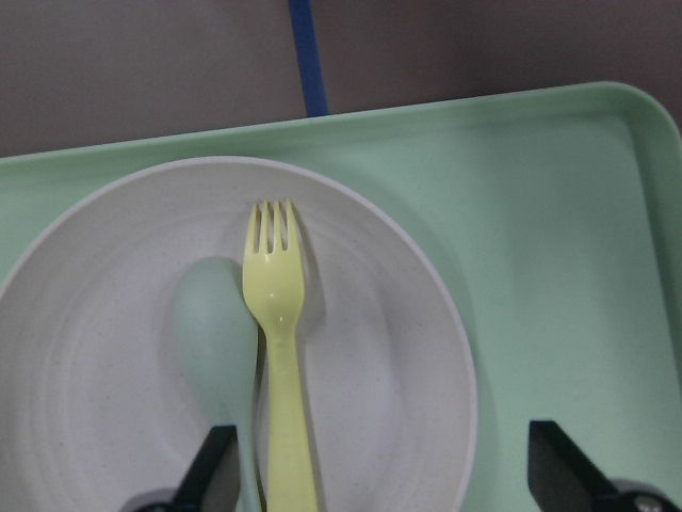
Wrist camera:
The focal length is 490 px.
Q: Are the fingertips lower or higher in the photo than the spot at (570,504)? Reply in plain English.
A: The fingertips are higher in the photo.
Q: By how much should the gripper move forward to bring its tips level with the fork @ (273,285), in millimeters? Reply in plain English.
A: Projected onto the approach axis, the distance from the fingertips to the fork @ (273,285) comes to 42 mm.
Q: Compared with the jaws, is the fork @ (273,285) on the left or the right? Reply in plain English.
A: The fork @ (273,285) is positioned to the gripper's left.
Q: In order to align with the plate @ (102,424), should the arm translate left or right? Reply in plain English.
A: To bring the tool in line with the plate @ (102,424), nudge it left.
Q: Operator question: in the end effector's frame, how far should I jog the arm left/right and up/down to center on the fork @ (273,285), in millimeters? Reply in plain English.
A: The in-plane displacement from the gripper axis to the fork @ (273,285) amounts to 40 mm left and 43 mm up.
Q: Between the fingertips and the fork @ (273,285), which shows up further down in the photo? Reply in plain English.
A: The fingertips are further down in the photo.
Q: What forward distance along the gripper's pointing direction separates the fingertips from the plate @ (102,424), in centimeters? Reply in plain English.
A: The forward offset of the plate @ (102,424) from the gripper's fingertips along the approach axis is 4.5 cm.
